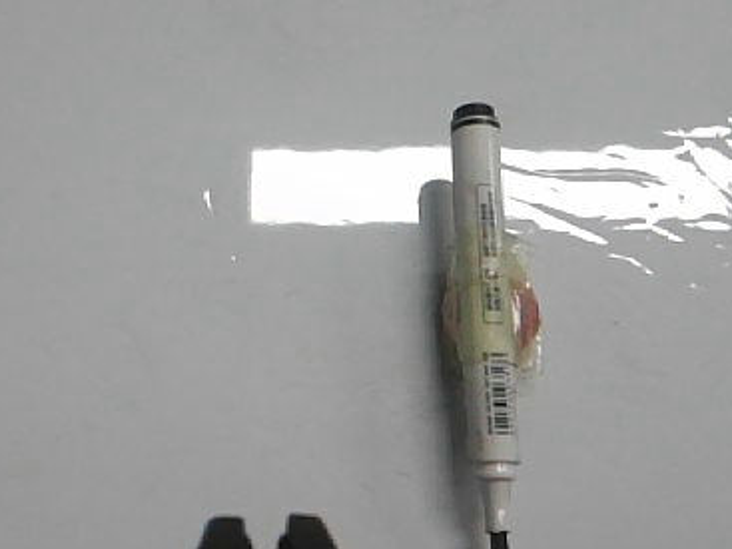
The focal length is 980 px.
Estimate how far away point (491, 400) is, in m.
0.286
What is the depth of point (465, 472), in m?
0.299
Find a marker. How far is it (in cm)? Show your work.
Location: (487, 326)
Edge pixels: (456, 334), (514, 330)
Size in pixels = sqrt((514 - 456)^2 + (334 - 330)^2) = 58 px
Real size ≈ 1.7 cm
Depth = focal length * real size / size in pixels = 980 * 1.7 / 58 = 28.7 cm
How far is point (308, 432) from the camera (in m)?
0.299
